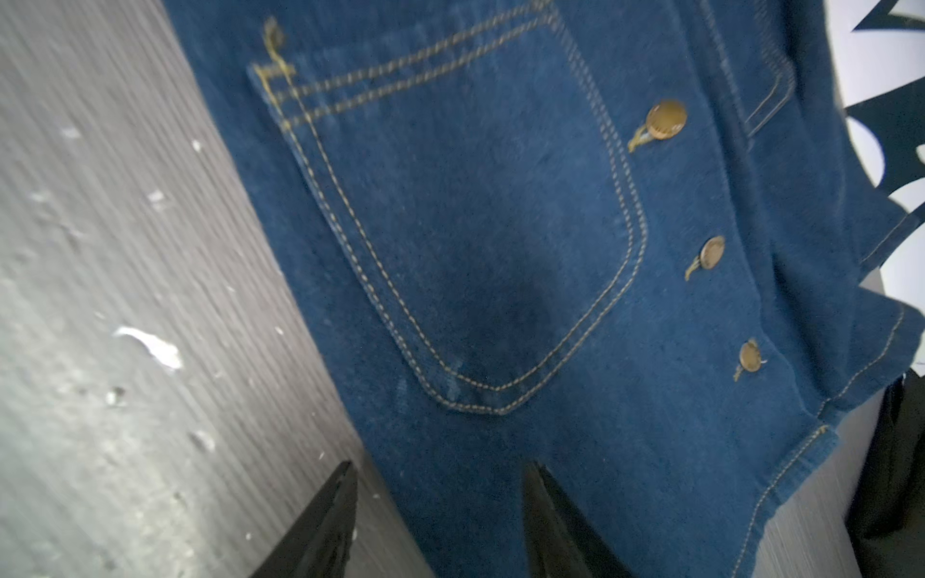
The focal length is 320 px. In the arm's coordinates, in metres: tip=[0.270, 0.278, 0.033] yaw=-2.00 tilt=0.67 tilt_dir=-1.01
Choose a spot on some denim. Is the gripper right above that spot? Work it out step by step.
Denim: at (486, 249)
Spot straight below the gripper: (419, 455)
Gap right in the picture ≈ 0.025 m
Gap up in the picture ≈ 0.066 m
Picture right, in the arm's axes = (cos(yaw), sin(yaw)) = (cos(-2.00), sin(-2.00)) = (-0.416, -0.909)
Picture up, in the arm's axes = (-sin(yaw), cos(yaw)) = (0.909, -0.416)
Move = gap right × picture right + gap up × picture up = 0.025 × (-0.416, -0.909) + 0.066 × (0.909, -0.416) = (0.050, -0.050) m
Goal = tip + move = (0.270, 0.278) + (0.050, -0.050) = (0.320, 0.228) m
Distance to move = √(0.050² + (-0.050)²) = 0.071 m
Lined up (within 0.02 m)? 0.071 ≥ 0.02, so no
